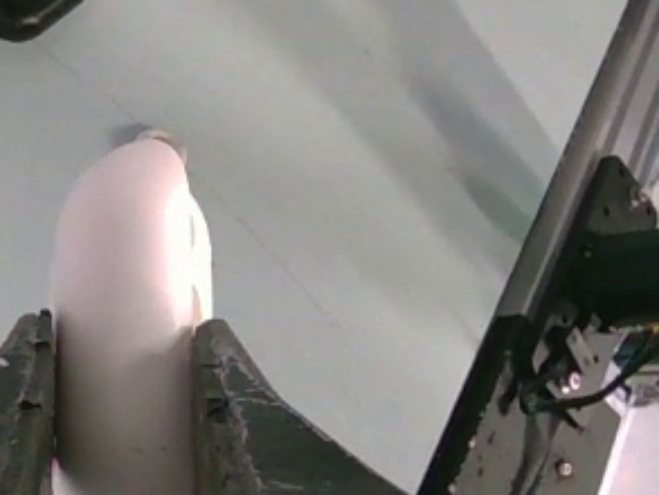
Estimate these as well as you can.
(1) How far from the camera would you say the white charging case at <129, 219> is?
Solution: Maybe 5.6 in.
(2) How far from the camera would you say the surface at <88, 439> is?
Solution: Maybe 5.1 in.
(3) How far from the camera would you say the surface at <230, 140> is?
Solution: Maybe 20.0 in.
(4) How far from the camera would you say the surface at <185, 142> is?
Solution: Maybe 19.2 in.
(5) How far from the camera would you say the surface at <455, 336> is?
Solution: Maybe 24.2 in.
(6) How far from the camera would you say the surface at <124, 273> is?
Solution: Maybe 5.4 in.
